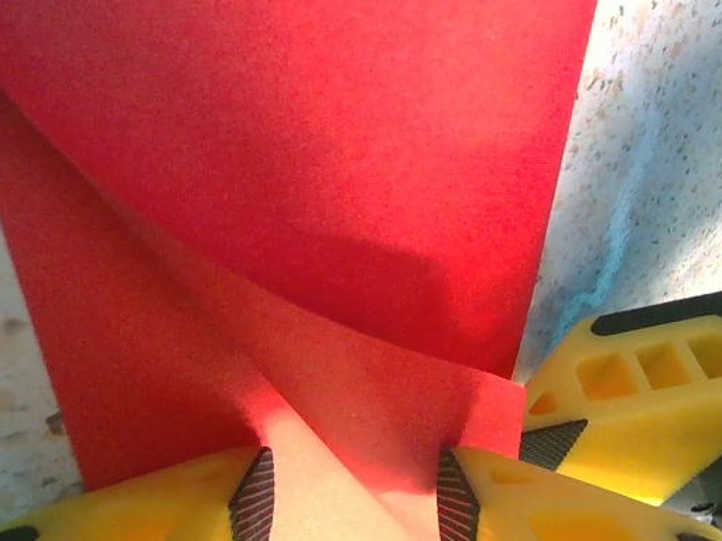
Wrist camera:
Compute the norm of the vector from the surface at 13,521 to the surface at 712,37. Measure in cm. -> 17.5
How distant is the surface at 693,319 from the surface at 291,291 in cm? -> 9.4
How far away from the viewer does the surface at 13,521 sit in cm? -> 6.6
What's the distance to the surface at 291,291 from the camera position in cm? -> 8.0
